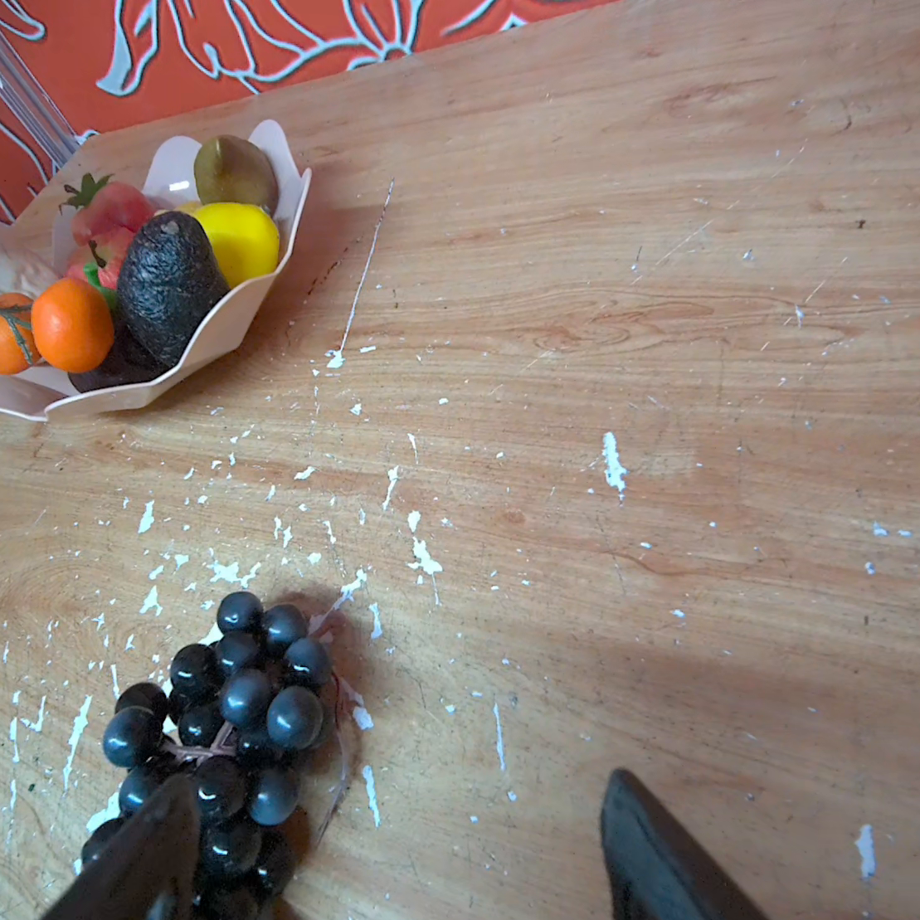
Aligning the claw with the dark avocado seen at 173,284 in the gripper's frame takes 119 millimetres to the left and 46 millimetres up.
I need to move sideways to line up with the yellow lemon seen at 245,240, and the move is 99 millimetres to the left.
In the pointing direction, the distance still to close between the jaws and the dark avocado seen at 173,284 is 234 millimetres.
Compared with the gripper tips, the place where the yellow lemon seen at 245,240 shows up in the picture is higher.
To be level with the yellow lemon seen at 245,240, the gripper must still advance 303 millimetres.
